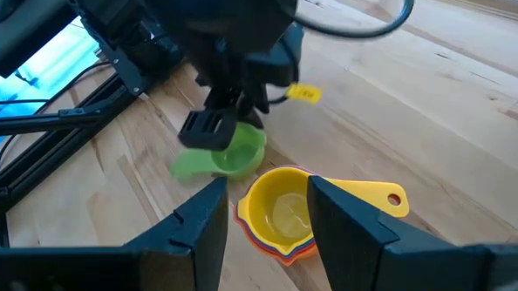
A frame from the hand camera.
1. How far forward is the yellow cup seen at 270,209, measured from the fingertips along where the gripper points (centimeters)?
about 14.2 centimeters
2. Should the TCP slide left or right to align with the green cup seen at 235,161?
left
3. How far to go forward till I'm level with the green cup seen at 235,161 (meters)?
about 0.216 meters
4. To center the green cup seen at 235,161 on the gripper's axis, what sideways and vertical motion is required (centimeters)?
left: 2.2 centimeters; down: 9.0 centimeters
